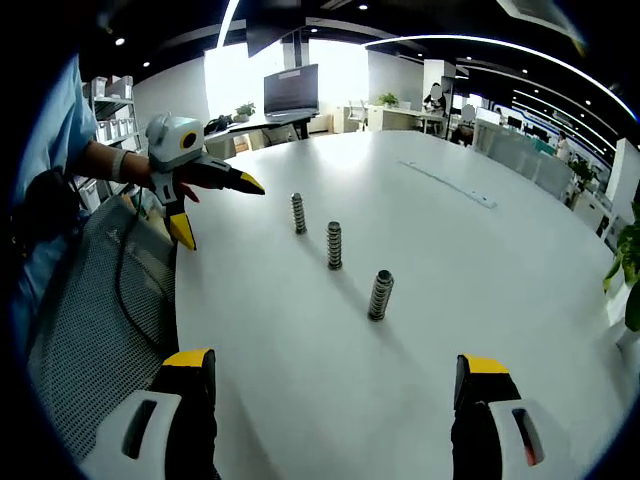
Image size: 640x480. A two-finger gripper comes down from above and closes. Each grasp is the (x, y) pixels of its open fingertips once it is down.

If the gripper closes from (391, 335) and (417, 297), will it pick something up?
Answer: No

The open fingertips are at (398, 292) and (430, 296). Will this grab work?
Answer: No

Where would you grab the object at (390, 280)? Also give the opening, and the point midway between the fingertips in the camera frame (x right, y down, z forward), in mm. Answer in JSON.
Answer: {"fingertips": [[362, 312], [395, 285]], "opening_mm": 44, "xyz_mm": [44, 38, 181]}

